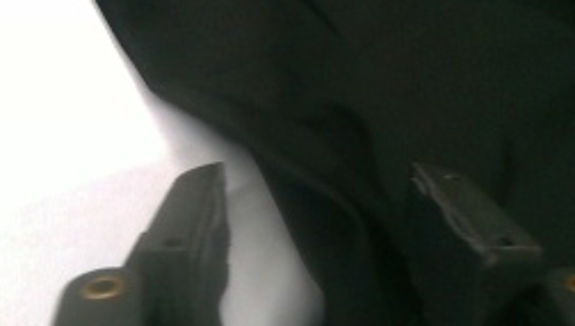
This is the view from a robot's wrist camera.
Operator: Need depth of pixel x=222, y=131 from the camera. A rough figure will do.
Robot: 4in.
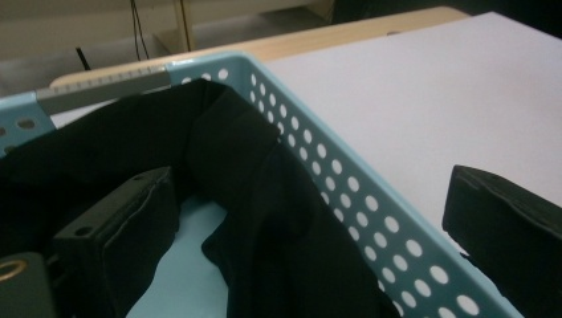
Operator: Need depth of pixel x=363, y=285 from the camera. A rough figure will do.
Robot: 6in.
